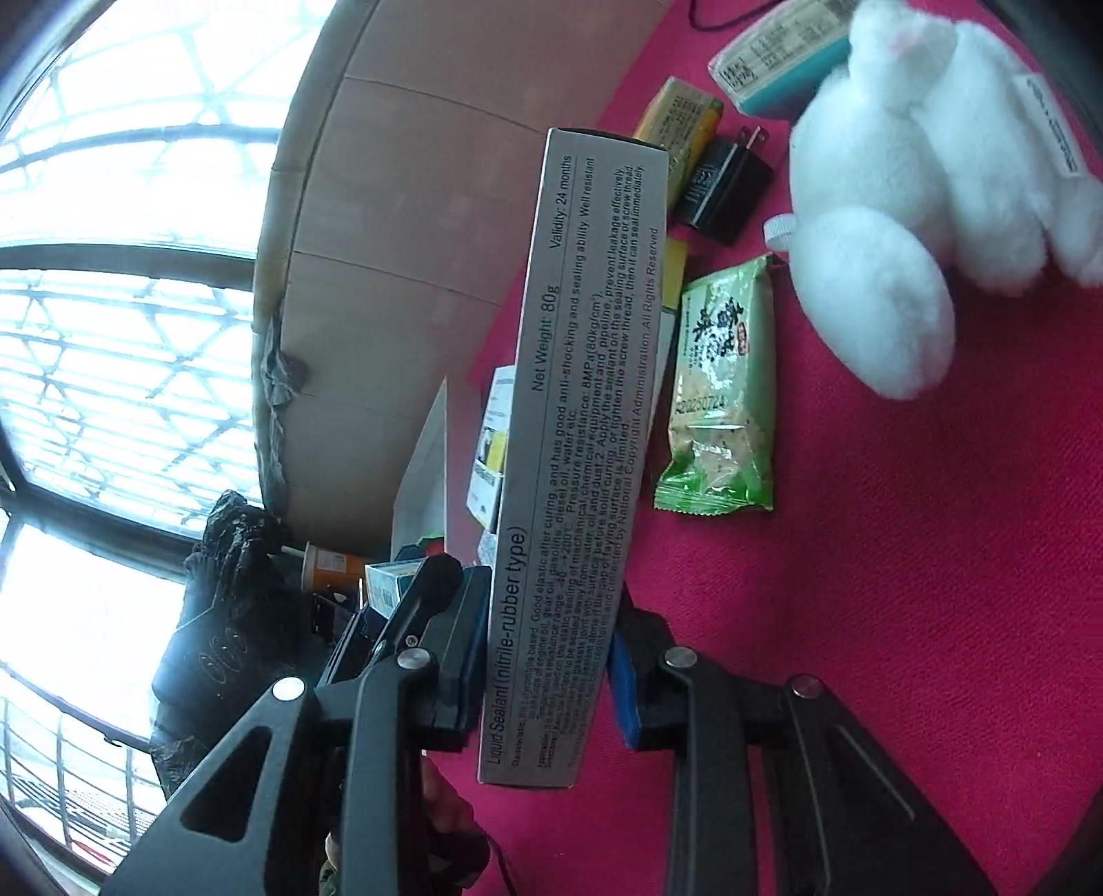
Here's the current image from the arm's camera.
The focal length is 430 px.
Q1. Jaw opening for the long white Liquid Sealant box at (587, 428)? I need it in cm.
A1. About 2.7cm.

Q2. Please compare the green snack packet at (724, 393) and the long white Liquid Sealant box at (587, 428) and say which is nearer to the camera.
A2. The long white Liquid Sealant box is closest.

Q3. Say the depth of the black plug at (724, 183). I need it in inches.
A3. It's about 5.0in away.

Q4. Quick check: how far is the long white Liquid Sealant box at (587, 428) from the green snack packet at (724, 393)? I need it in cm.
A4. That's roughly 6.9cm.

